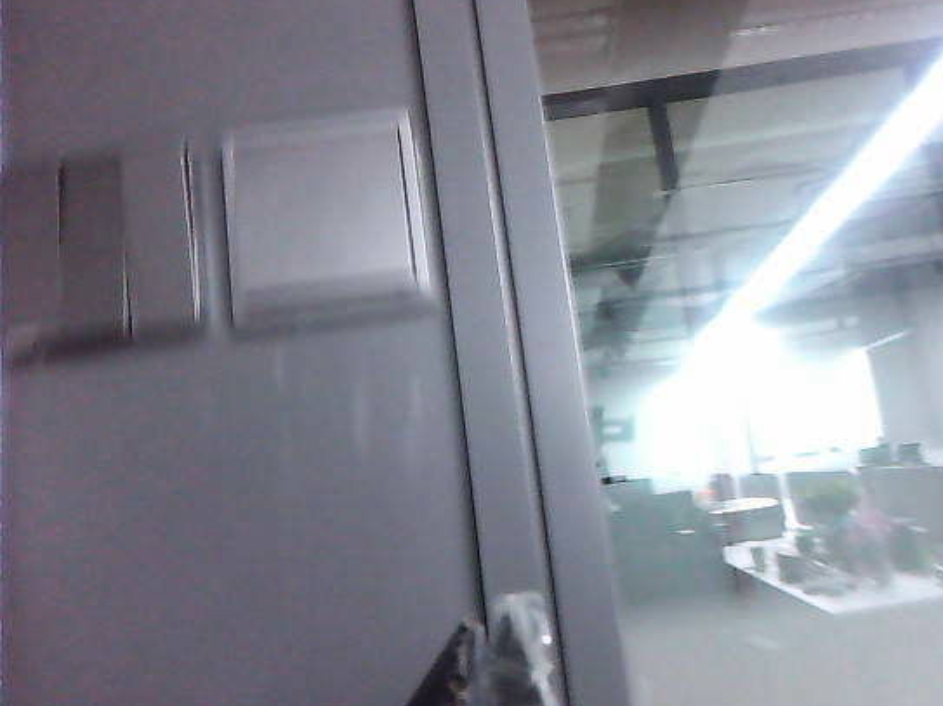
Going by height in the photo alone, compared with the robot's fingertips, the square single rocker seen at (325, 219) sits higher.
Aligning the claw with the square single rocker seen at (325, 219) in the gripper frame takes 10.9 cm to the left and 6.9 cm down.
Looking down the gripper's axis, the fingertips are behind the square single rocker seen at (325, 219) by 27.7 cm.
